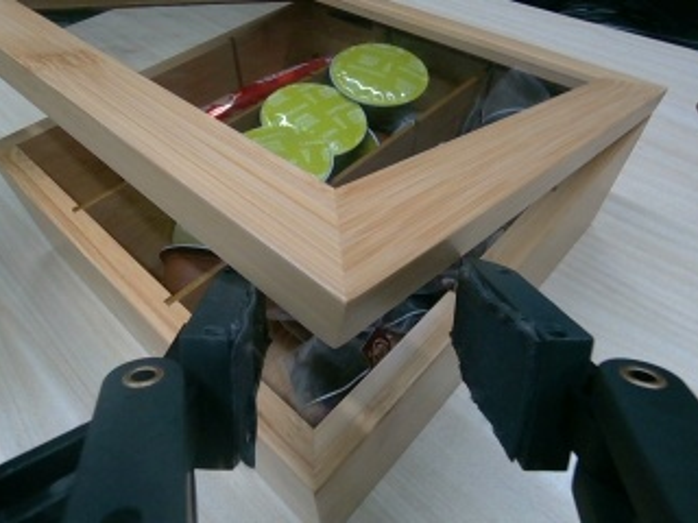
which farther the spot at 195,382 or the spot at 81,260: The spot at 81,260.
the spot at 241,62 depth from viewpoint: 297 mm.
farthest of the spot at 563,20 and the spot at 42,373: The spot at 563,20.
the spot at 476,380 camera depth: 87 mm.
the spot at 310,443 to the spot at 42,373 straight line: 168 mm.
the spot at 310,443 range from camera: 128 mm.
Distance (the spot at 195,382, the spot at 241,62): 275 mm.
